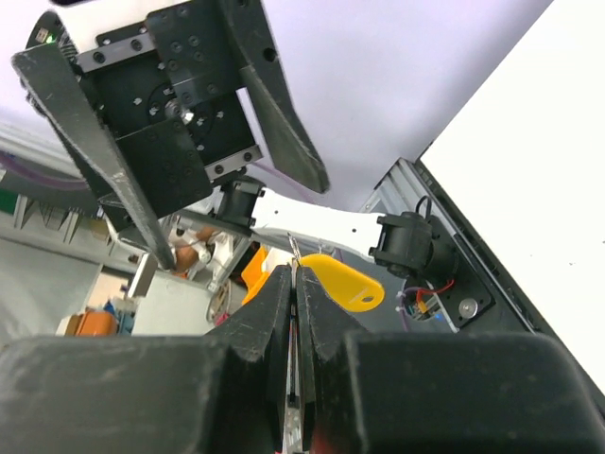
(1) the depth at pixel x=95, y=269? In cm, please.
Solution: 302.0 centimeters
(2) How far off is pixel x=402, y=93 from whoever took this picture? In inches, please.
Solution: 27.6 inches
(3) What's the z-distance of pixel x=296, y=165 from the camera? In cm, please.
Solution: 18.3 centimeters
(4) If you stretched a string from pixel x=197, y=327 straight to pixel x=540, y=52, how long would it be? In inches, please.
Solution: 108.0 inches
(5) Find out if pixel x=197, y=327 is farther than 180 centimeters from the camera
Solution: Yes
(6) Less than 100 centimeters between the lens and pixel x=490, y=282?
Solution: Yes
